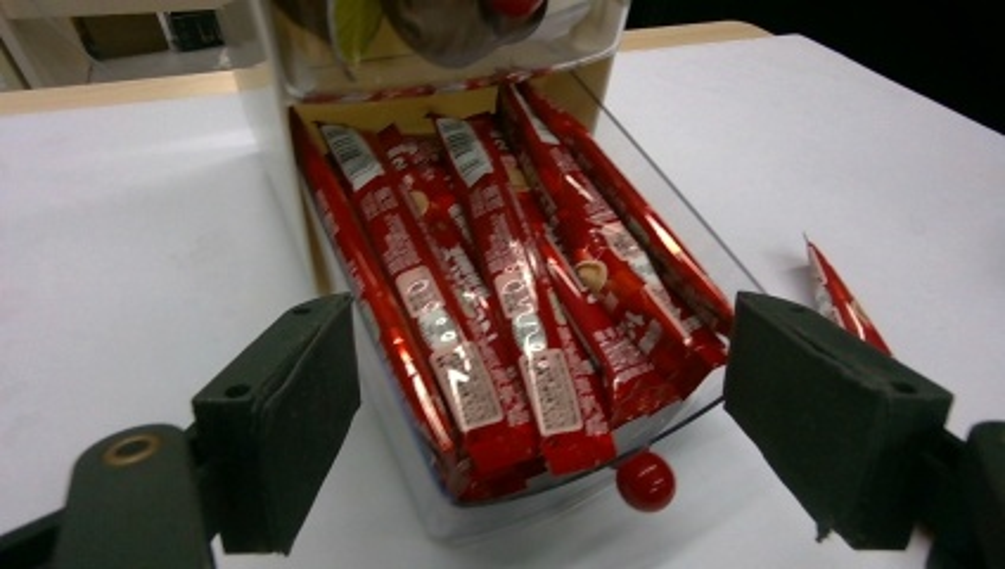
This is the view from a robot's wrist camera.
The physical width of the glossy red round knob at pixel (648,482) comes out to 1.7 centimetres.
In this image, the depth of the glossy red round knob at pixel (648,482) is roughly 14.8 centimetres.
